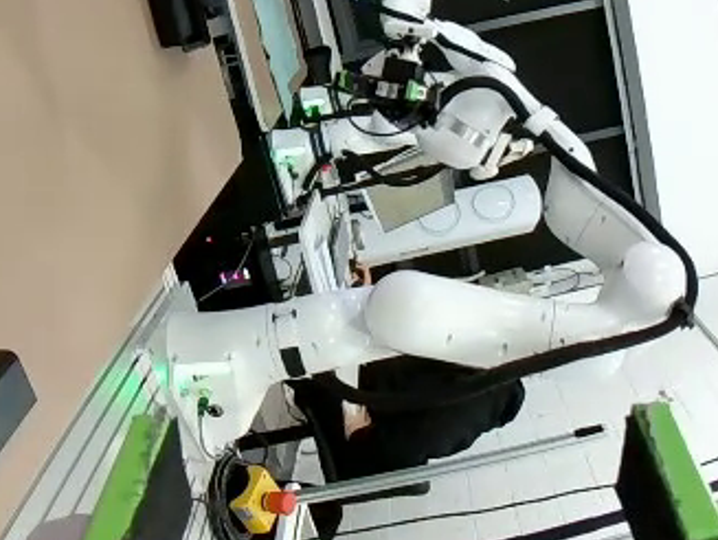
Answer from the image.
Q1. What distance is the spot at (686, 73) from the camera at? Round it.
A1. Its depth is about 4.65 meters.

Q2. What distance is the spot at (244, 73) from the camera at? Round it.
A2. Its depth is about 2.02 meters.

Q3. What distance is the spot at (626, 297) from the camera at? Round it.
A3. Its depth is about 1.03 meters.

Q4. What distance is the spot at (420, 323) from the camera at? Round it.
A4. Its depth is about 1.01 meters.

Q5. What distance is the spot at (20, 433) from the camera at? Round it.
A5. Its depth is about 0.43 meters.

